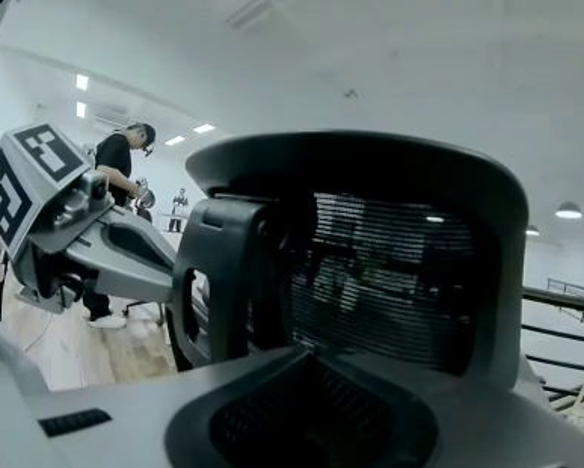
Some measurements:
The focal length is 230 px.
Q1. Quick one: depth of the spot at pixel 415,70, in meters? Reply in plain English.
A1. The spot at pixel 415,70 appears at a camera distance of 2.26 m.

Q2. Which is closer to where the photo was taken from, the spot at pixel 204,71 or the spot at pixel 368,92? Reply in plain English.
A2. In the comparison between the spot at pixel 204,71 and the spot at pixel 368,92, the closer to the camera is the spot at pixel 204,71.

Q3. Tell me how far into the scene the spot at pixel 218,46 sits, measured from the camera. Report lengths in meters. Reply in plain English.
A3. Looking through the camera, the spot at pixel 218,46 is about 2.08 m away.

